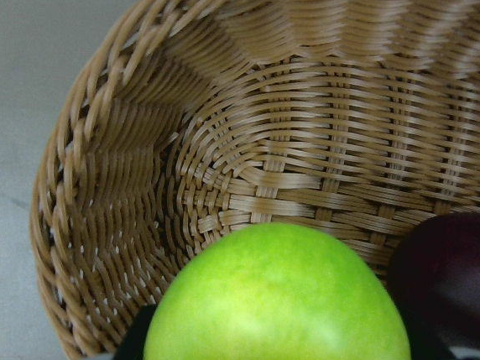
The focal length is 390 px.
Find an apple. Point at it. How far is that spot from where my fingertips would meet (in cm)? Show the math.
Where the fingertips would meet: pixel (270, 314), depth ≈ 16.0 cm
Apple: pixel (278, 299), depth ≈ 13.4 cm
Ahead = object depth − fingertip depth = 13.4 − 16.0 = -2.6 cm
Right of the fingertips ≈ 0.1 cm
Down from the fingertips ≈ -1.5 cm
Distance = √(ahead² + right² + down²) = √((-2.6)² + 0.1² + (-1.5)²) = 3.0 cm
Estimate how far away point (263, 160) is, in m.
0.212
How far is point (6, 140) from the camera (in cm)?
21.4
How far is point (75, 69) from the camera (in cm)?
20.9
